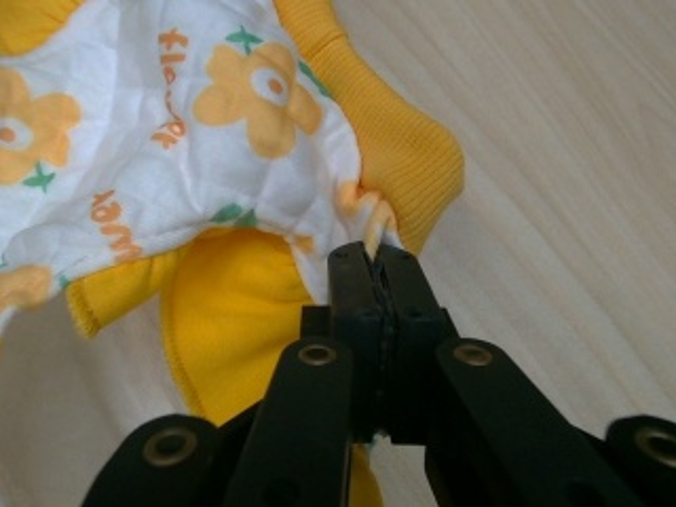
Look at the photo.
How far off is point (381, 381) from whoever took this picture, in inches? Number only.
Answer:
3.1
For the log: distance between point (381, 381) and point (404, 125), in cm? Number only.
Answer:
6.3
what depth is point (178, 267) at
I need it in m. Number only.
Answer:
0.103
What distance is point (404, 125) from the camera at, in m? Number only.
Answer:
0.111
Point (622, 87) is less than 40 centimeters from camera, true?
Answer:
Yes.
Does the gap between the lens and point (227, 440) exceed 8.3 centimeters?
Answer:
No.
